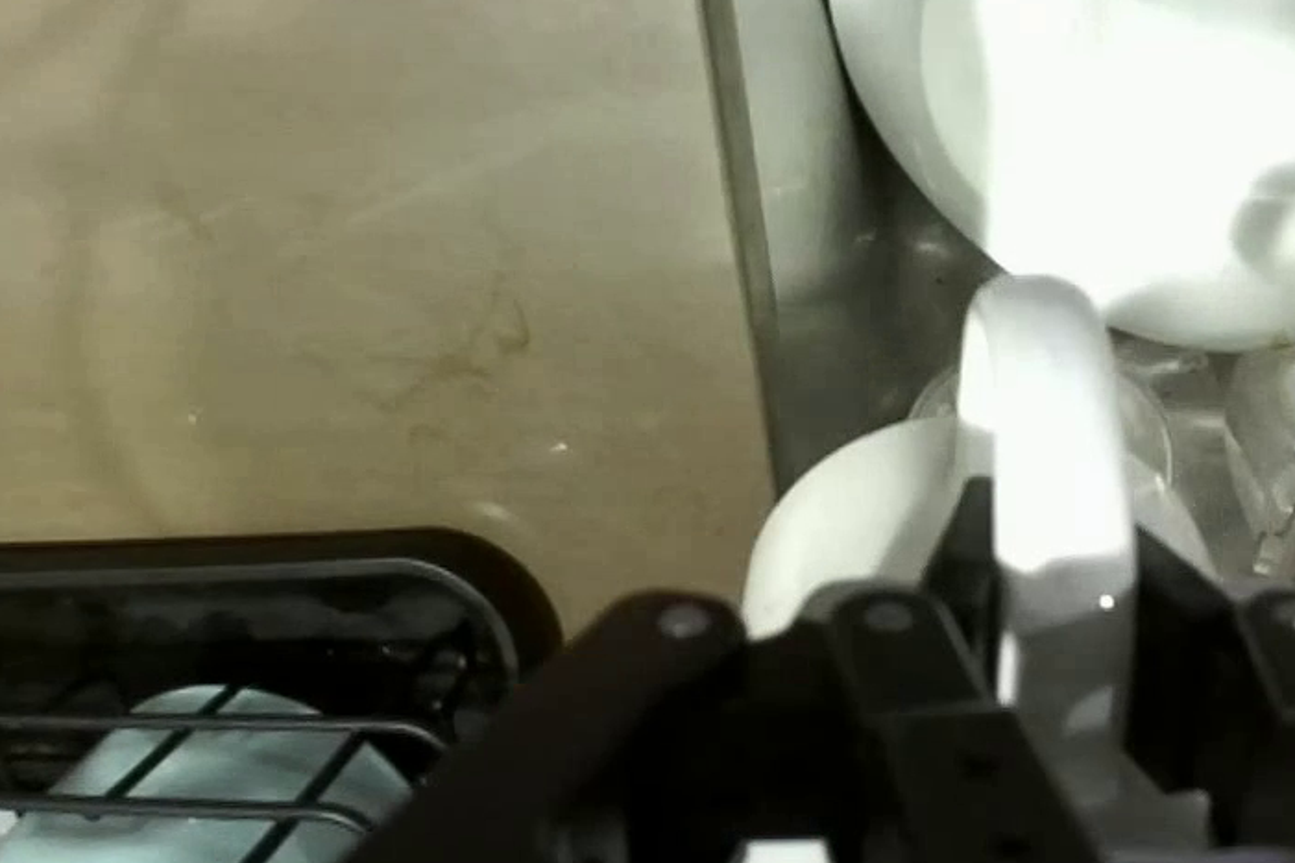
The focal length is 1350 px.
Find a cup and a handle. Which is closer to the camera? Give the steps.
Cup: at (1153, 41), depth ~ 33.0 cm
Handle: at (1039, 370), depth ~ 15.4 cm
Comparison: 15.4 < 33.0
Answer: handle
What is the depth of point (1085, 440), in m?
0.149
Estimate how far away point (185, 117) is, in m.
0.277
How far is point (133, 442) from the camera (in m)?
0.310
